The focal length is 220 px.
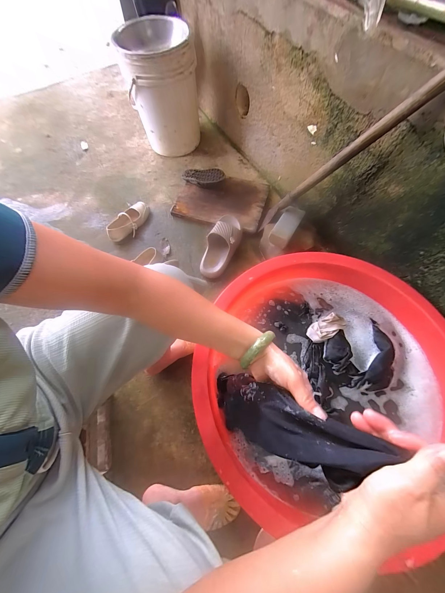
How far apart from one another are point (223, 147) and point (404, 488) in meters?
1.260

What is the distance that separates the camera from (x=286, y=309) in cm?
68.3

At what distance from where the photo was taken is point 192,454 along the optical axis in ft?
2.012

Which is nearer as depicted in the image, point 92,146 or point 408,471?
point 408,471

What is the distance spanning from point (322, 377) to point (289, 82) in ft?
3.033

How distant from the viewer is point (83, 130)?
1.080 meters

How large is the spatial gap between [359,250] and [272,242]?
30.4 cm

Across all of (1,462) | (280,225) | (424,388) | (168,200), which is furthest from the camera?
(168,200)

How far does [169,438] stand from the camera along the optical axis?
62.8 cm

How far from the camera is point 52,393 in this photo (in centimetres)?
37.2

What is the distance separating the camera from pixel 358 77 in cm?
55.7

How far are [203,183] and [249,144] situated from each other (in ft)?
0.982

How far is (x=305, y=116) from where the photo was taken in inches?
28.57

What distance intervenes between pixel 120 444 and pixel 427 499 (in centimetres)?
66.7

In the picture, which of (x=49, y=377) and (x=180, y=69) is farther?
(x=180, y=69)

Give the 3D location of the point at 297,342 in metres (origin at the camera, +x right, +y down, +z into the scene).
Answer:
(0.215, 0.132, 0.641)

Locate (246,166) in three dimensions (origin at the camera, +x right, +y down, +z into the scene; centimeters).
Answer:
(11.3, -62.0, 106.3)

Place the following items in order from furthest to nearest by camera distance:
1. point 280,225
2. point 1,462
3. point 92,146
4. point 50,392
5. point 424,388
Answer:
point 92,146 > point 280,225 > point 424,388 > point 50,392 > point 1,462

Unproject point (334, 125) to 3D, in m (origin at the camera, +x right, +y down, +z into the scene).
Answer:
(0.331, -0.506, 0.661)

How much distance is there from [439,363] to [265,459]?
1.713ft

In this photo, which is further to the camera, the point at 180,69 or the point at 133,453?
the point at 180,69

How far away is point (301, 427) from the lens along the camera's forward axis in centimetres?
27.3

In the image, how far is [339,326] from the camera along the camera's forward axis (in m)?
0.648
